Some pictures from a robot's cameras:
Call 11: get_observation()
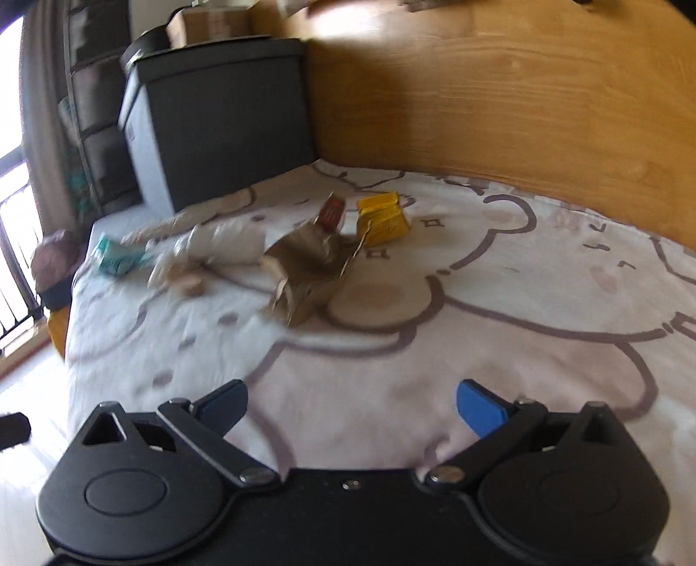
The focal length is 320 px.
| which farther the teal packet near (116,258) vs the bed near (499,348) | The teal packet |
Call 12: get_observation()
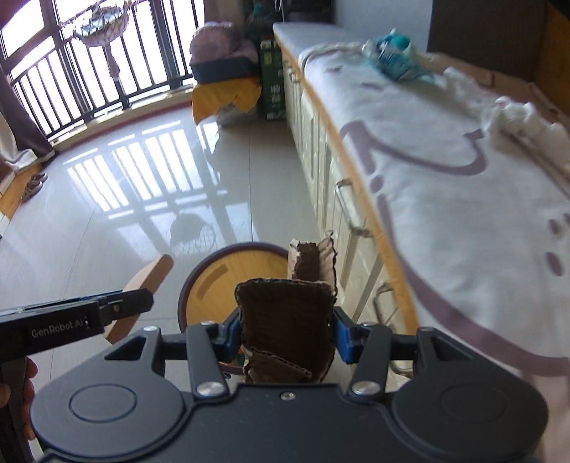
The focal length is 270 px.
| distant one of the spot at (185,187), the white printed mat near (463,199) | The spot at (185,187) |
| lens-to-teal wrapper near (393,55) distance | 236 mm |
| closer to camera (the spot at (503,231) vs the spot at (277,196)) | The spot at (503,231) |
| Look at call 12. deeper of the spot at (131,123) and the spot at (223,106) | The spot at (131,123) |
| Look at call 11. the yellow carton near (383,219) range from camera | 336 mm |
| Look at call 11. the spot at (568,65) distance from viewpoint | 261 mm |
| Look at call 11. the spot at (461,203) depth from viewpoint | 423 mm |
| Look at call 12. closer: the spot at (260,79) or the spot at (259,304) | The spot at (259,304) |
